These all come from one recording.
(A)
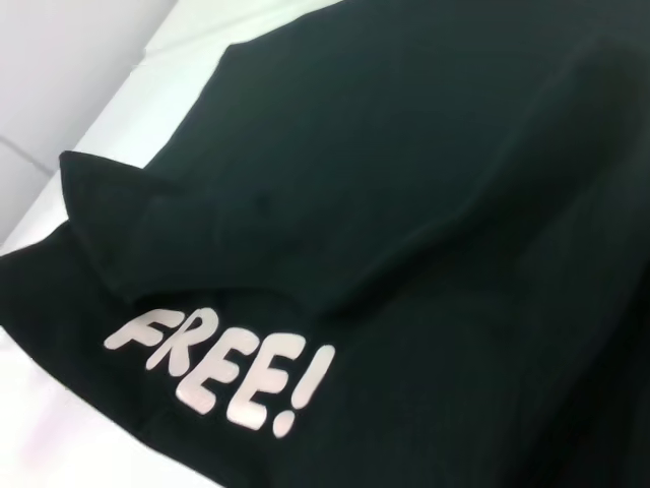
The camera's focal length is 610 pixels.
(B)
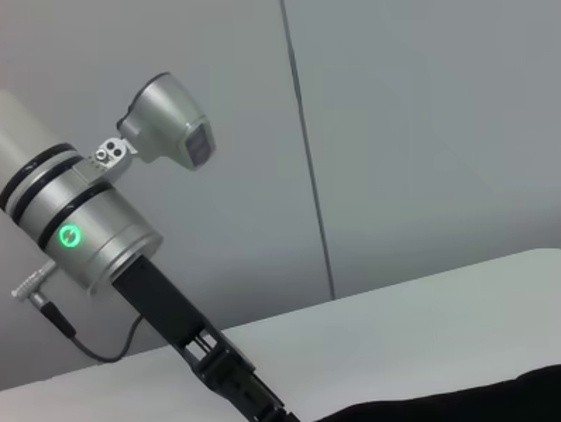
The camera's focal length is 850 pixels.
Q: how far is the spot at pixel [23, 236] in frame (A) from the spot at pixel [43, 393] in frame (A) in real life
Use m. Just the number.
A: 0.376
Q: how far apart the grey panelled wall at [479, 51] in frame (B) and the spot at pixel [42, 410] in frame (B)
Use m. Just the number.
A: 0.509
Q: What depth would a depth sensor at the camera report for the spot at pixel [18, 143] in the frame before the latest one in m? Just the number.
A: 0.909
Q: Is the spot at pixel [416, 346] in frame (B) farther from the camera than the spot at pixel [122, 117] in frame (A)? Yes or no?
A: No
